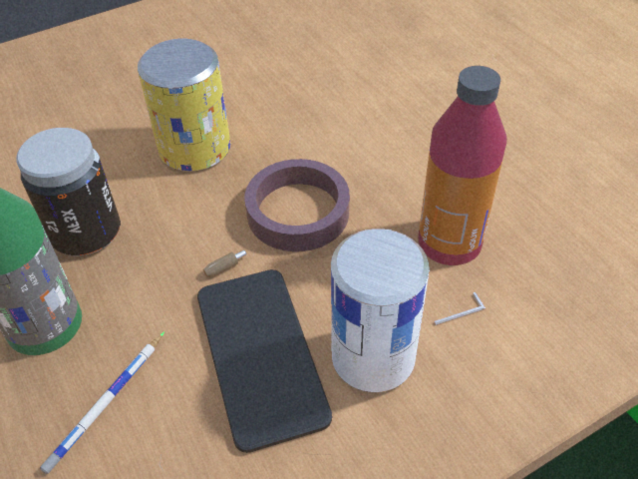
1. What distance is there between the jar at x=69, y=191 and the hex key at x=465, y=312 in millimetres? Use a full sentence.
The straight-line distance between the jar at x=69, y=191 and the hex key at x=465, y=312 is 340 millimetres.
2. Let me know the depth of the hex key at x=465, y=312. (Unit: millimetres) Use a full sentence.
The z-distance from the camera to the hex key at x=465, y=312 is 595 millimetres.
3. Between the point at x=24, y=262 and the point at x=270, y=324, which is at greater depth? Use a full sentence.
Of the point at x=24, y=262 and the point at x=270, y=324, the one with the larger depth is the point at x=270, y=324.
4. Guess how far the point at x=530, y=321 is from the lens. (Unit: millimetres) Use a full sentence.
From the lens, the point at x=530, y=321 is about 592 millimetres away.
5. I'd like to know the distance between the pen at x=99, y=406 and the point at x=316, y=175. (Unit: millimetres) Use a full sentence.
A straight line from the pen at x=99, y=406 to the point at x=316, y=175 would be 289 millimetres long.
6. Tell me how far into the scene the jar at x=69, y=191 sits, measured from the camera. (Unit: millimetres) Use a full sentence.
In camera coordinates, the jar at x=69, y=191 has a depth of 584 millimetres.
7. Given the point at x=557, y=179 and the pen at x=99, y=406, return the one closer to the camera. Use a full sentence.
The point at x=557, y=179 and the pen at x=99, y=406 differ in depth, and the closer of them is the pen at x=99, y=406.
